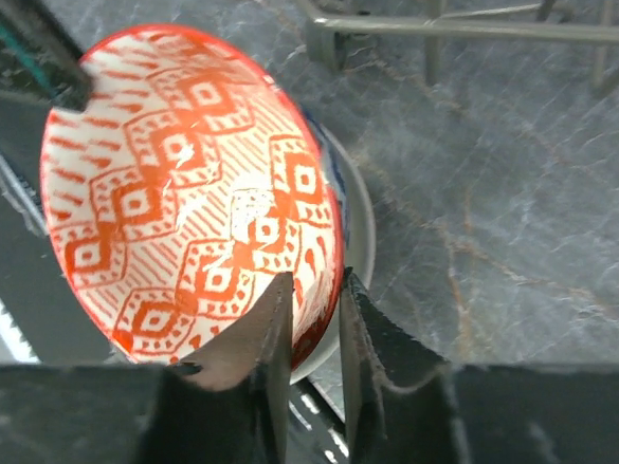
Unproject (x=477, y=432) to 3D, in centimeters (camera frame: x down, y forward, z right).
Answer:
(1.4, 3.1, 1.2)

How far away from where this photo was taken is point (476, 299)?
209 millimetres

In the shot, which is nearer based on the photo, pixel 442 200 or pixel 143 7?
pixel 442 200

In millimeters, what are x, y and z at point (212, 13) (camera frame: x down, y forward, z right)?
(-122, 254, -54)

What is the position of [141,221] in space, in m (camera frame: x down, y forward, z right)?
(-0.004, 0.175, -0.064)

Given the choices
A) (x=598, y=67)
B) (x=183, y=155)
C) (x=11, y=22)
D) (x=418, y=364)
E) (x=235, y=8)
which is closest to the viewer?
(x=418, y=364)

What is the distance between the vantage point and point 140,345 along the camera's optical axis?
0.17 m

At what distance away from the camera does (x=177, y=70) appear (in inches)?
5.60

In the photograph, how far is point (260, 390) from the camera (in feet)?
0.20

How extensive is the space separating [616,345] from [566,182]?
2.91 inches

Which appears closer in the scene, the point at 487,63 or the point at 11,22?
the point at 11,22

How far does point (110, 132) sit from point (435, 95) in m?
0.15

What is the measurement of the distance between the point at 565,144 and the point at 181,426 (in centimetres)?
21.5

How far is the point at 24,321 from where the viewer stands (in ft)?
0.88

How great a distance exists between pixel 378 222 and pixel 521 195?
67 mm

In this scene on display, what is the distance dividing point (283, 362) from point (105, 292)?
4.16 inches

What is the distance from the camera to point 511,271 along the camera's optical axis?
0.674ft

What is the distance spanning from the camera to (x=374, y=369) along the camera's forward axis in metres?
0.07

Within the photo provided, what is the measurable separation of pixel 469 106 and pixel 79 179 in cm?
17.1

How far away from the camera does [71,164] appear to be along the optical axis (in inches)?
6.34

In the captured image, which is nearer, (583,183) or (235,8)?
(583,183)

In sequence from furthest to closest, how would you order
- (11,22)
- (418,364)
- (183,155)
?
(183,155), (11,22), (418,364)

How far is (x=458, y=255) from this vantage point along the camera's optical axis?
0.695ft
